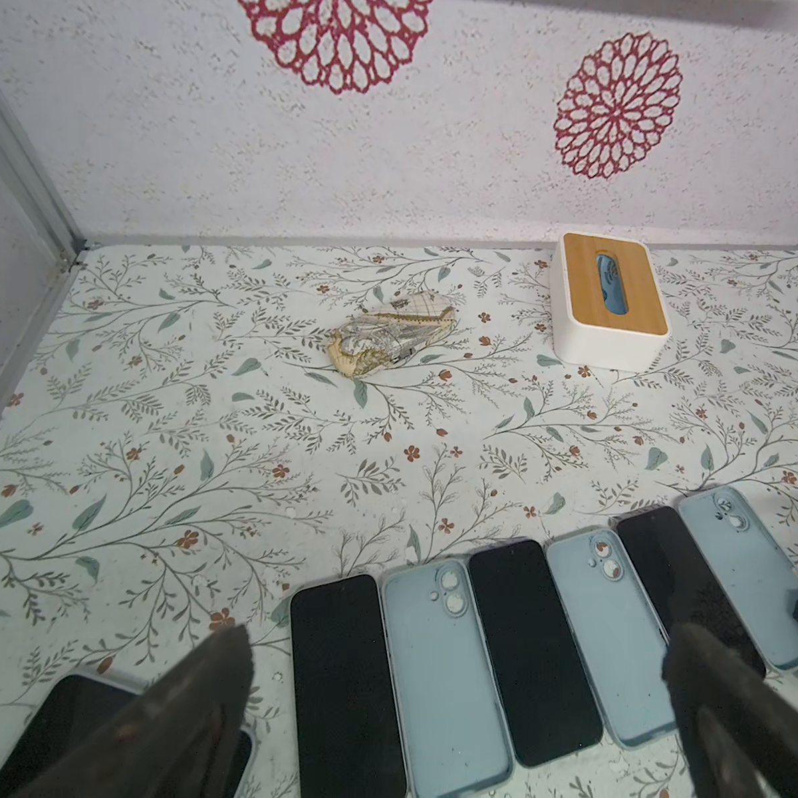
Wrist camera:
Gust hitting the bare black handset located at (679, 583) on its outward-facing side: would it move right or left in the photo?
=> left
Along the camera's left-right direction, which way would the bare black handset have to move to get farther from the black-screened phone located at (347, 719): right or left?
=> right
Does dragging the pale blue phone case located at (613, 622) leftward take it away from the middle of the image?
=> no
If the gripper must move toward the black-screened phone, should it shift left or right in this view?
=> left
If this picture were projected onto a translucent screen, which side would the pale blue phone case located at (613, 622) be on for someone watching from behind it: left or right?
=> left
